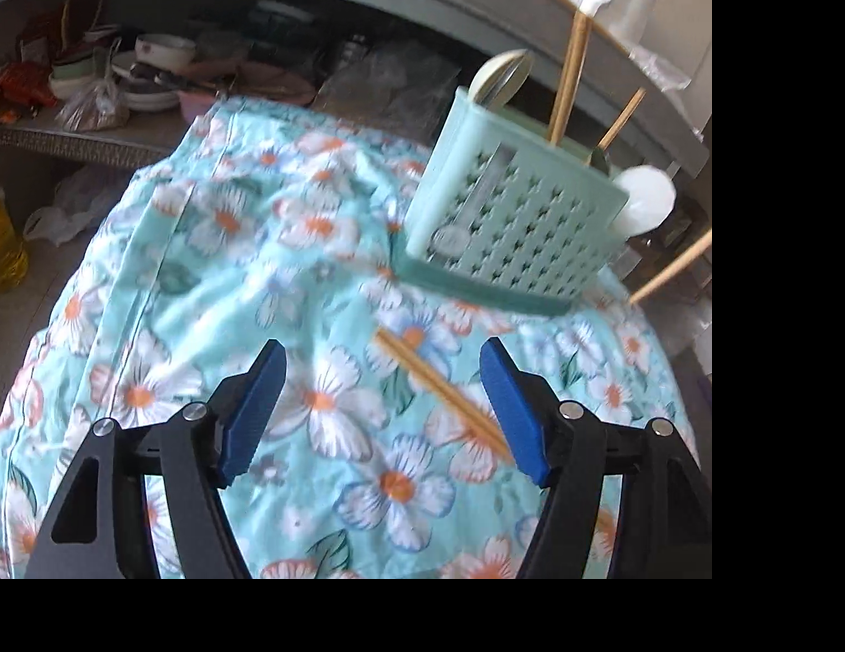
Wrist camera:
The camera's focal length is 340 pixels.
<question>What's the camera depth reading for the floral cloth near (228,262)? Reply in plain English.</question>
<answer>21.4 centimeters from the camera.</answer>
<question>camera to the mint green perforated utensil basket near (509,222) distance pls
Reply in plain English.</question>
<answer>21.0 centimeters from the camera.</answer>
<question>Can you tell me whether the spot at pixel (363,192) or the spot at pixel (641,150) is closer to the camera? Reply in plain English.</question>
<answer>The spot at pixel (363,192) is in front.</answer>
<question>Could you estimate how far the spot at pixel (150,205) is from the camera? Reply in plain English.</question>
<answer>Estimated at 18.7 centimeters.</answer>
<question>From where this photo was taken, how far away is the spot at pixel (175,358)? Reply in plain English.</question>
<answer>That's 16.5 centimeters.</answer>
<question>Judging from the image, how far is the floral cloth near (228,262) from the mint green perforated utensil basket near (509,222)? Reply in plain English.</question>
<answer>It comes to 19.1 centimeters.</answer>
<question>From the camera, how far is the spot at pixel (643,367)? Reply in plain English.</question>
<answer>Roughly 26.5 centimeters.</answer>
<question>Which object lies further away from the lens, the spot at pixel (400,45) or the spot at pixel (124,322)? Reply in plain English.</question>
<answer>The spot at pixel (400,45) is further away.</answer>
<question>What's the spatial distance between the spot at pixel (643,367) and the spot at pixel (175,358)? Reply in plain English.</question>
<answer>~42.4 centimeters</answer>
